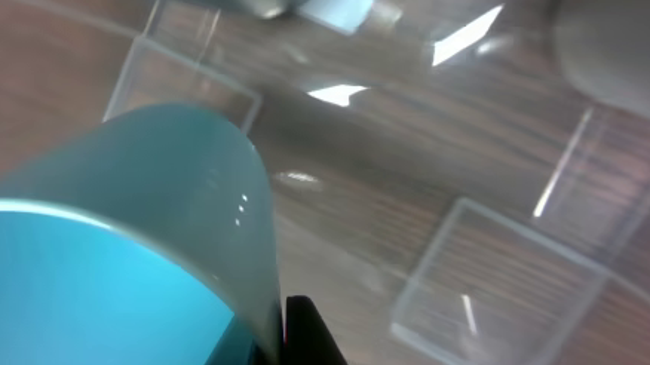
Tell me how far into the scene the spot at (500, 201) sits, measured from the camera.
A: 42.7 centimeters
B: 79.0 centimeters
C: 23.1 centimeters
D: 12.5 centimeters
Answer:
C
distance from camera to the spot at (310, 51)?
A: 22.4 centimeters
B: 11.2 centimeters
C: 44.5 centimeters
D: 5.7 centimeters
Answer:
A
Quick one: depth of the spot at (551, 27)?
A: 21.2 centimeters
B: 42.4 centimeters
Answer:
A
How far from the spot at (500, 201) is the spot at (310, 51)?
A: 6.4 centimeters
B: 19.2 centimeters
C: 11.1 centimeters
Answer:
C
What's the as-the-crow-flies distance from the spot at (551, 27) to the spot at (523, 255)?
A: 5.1 centimeters
B: 10.3 centimeters
Answer:
B
From this vantage point, how far off is the spot at (548, 288)?
A: 11.4 centimeters
B: 23.8 centimeters
Answer:
B
How far does the camera sit from the spot at (339, 221)?
A: 11.2 centimeters
B: 24.1 centimeters
Answer:
B
Give the 3D distance separating the spot at (339, 221) and the spot at (548, 288).
A: 3.0 centimeters
B: 10.0 centimeters
C: 5.4 centimeters
Answer:
B
